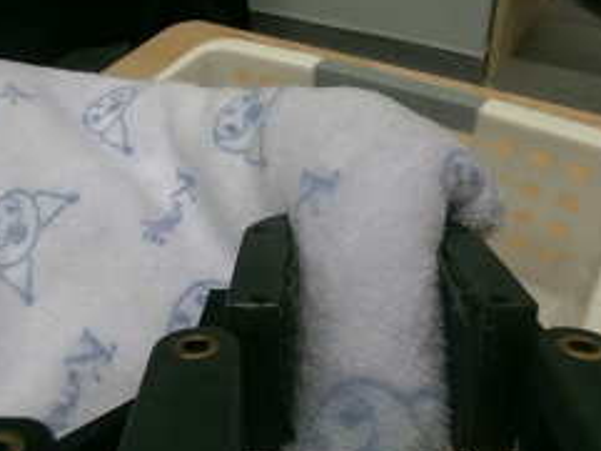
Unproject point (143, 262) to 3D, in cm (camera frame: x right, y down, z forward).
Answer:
(-3.1, 0.7, 10.9)

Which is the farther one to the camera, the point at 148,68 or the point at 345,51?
the point at 345,51

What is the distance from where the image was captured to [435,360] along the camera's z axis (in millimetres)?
83

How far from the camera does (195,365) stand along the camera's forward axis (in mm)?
65

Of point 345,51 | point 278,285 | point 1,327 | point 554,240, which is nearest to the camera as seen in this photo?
point 278,285

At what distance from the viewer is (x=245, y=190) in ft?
0.385

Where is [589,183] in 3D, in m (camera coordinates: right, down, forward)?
(0.110, -0.016, 0.204)

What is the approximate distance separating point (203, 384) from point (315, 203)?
0.043 metres

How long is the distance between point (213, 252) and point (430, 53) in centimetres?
138.1

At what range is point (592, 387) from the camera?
0.200 feet

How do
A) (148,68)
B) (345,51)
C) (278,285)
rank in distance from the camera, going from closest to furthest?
(278,285) < (148,68) < (345,51)

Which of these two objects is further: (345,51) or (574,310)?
(345,51)

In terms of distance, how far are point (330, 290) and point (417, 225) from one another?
0.059 ft

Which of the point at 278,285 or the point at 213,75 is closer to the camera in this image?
the point at 278,285

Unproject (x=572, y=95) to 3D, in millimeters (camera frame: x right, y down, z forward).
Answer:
(651, -311, 1283)

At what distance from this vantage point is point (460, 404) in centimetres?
7.8

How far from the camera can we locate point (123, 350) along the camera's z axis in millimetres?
98

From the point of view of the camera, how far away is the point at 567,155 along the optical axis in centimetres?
20.4

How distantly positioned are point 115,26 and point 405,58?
696 millimetres

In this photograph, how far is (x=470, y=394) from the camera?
0.247 ft

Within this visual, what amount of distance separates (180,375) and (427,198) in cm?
5.0

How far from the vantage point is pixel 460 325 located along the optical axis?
79 millimetres

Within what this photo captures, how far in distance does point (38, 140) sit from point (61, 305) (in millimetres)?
53
